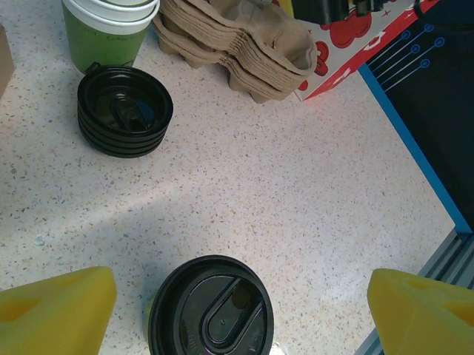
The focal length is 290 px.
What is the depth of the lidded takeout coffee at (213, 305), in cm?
19.4
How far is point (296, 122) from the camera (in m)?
0.47
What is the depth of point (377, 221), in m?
0.47
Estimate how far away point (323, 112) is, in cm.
51.8
